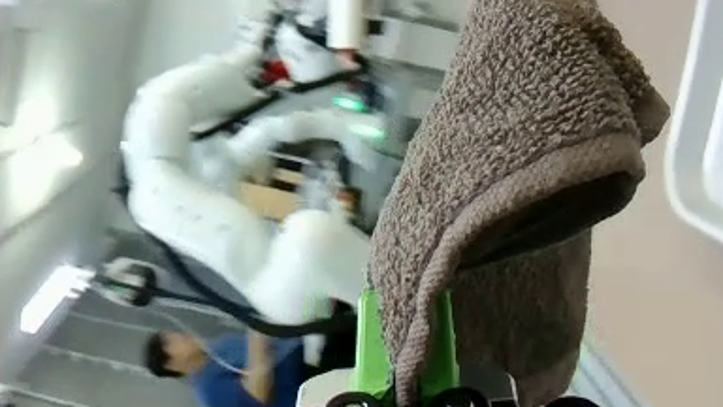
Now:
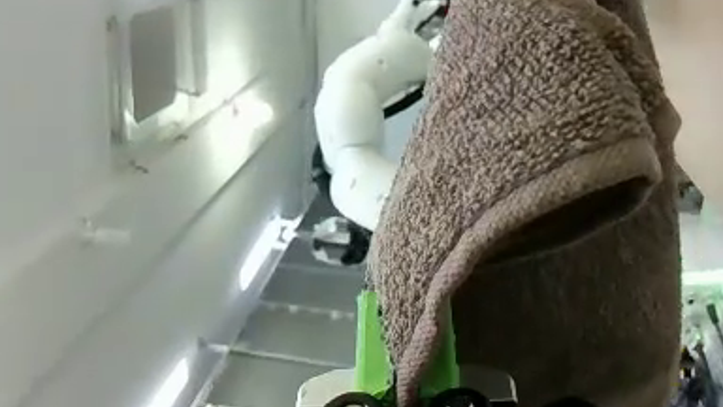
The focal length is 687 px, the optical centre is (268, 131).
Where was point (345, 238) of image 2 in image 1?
[137, 280]
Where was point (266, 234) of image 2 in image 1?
[57, 278]
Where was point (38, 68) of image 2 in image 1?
out of view
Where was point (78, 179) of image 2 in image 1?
out of view
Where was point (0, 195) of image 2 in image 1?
out of view
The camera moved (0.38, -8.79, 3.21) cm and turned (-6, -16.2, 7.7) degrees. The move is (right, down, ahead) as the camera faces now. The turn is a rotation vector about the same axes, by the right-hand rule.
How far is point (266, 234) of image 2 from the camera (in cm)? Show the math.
Match in image 1: (57, 278)
Lens distortion: too large to triangulate
Depth by eye ≈ 527.0 cm
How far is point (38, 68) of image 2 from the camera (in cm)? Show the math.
Match in image 1: out of view, so can't triangulate
Depth by eye ≈ 248.1 cm
